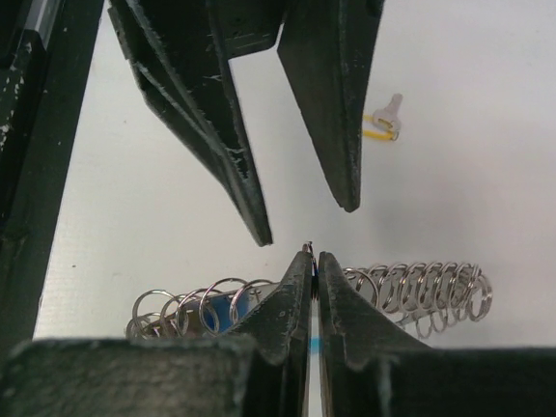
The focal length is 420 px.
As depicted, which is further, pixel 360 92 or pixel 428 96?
pixel 428 96

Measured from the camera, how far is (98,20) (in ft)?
1.209

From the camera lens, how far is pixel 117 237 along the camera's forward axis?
0.281m

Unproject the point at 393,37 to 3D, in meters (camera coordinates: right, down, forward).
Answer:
(0.121, -0.180, 0.426)

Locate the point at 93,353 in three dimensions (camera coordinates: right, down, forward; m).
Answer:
(-0.015, 0.012, 0.035)

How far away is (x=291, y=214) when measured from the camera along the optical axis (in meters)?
0.311

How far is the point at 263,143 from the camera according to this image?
335 millimetres

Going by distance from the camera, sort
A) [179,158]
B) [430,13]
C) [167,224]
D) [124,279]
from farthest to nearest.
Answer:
1. [430,13]
2. [179,158]
3. [167,224]
4. [124,279]

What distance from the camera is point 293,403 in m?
0.050

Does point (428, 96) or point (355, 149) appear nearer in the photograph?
point (355, 149)

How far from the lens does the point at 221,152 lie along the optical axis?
135 millimetres

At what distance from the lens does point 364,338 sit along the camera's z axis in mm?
75

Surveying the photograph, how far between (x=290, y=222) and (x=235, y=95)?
7.34 inches

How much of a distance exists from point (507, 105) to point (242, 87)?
27.4 cm

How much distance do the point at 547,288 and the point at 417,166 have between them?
14.8 centimetres

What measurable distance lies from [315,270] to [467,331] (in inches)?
8.69

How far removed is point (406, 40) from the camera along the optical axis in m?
0.428

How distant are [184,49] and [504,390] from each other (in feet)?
0.364

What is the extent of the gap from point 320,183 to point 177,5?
0.230 metres

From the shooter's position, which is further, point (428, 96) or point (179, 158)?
point (428, 96)

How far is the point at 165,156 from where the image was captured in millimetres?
315

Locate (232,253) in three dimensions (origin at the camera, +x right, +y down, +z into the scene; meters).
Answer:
(-0.031, 0.031, 0.289)

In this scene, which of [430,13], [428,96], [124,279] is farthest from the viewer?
[430,13]
